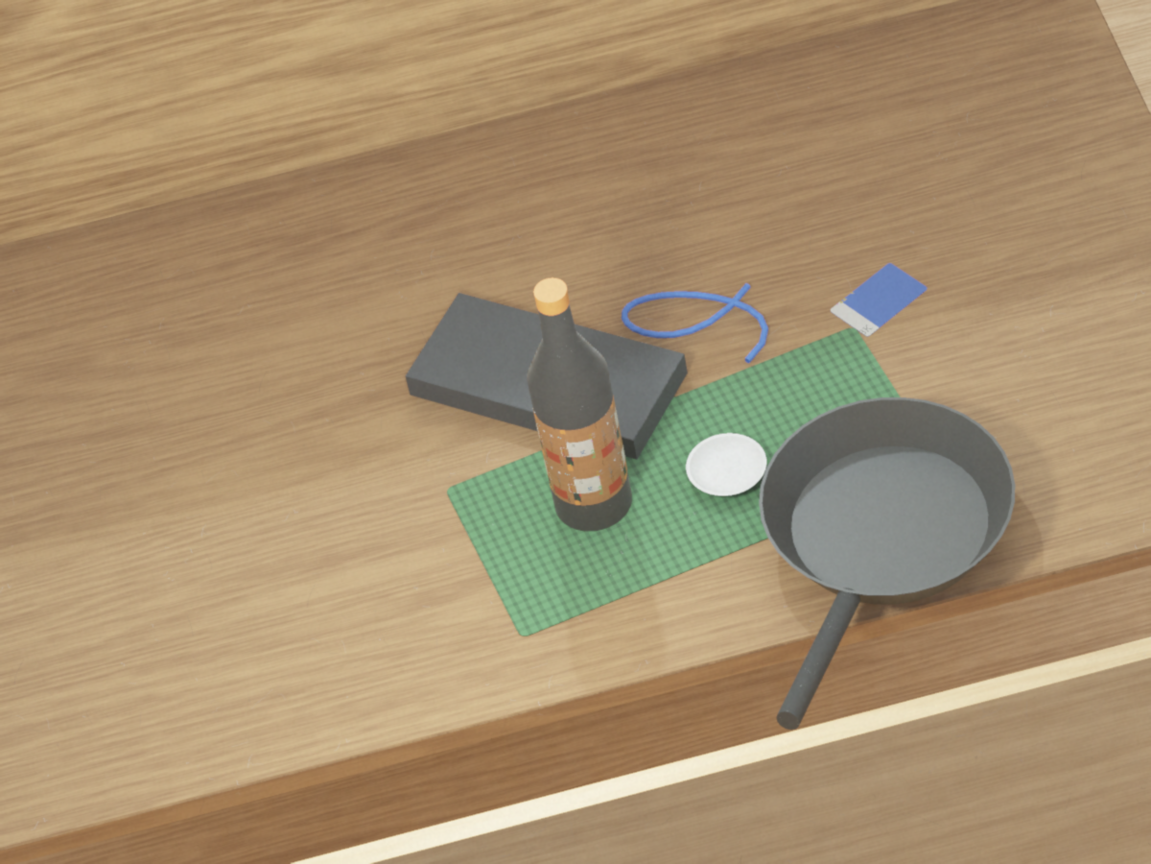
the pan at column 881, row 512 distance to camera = 3.46 m
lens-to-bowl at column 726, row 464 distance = 3.52 m
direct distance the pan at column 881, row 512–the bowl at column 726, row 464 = 0.16 m
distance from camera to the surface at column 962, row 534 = 3.43 m
